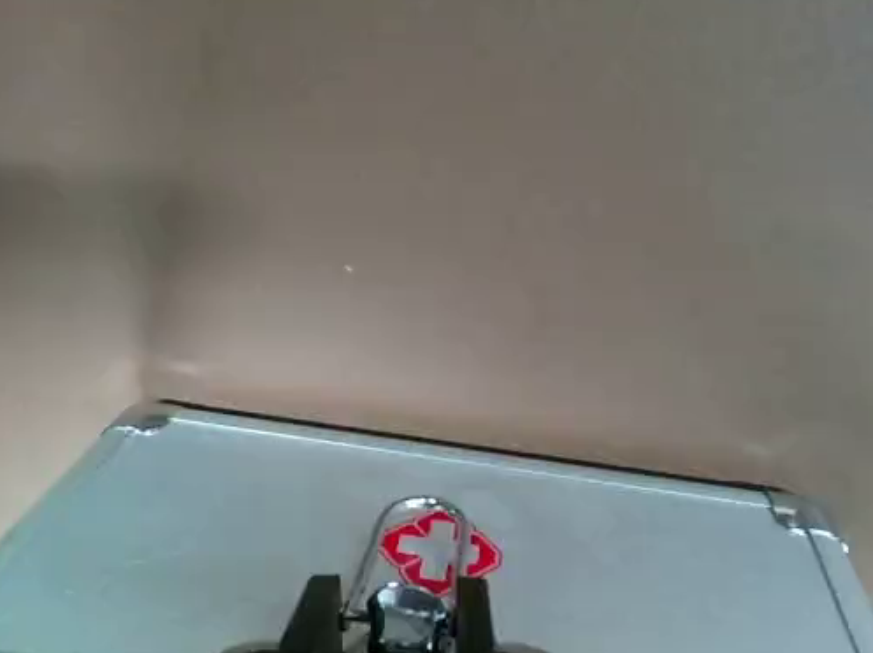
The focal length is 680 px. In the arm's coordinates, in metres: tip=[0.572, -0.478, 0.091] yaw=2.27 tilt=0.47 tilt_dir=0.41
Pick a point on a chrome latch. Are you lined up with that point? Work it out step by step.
Chrome latch: at (429, 555)
Going straight down, the gripper lands at: (400, 613)
Error right in the image: about 0.002 m
Error up in the image: about -0.013 m (measured in the arm's xy plane; from this camera angle, the point appears above the landing spot)
Image right, in the arm's axes = (cos(yaw), sin(yaw)) = (cos(2.27), sin(2.27)) = (-0.644, 0.765)
Image up, in the arm's axes = (-sin(yaw), cos(yaw)) = (-0.765, -0.644)
Move = error right * image right + error up * image up = 0.002 * (-0.644, 0.765) + (-0.013) * (-0.765, -0.644) = (0.009, 0.010) m
Target = tip + move = (0.572, -0.478) + (0.009, 0.010) = (0.581, -0.468) m
Distance to move = sqrt(0.009^2 + 0.010^2) = 0.013 m
Lined up (within 0.02 m)? 0.013 < 0.02, so yes
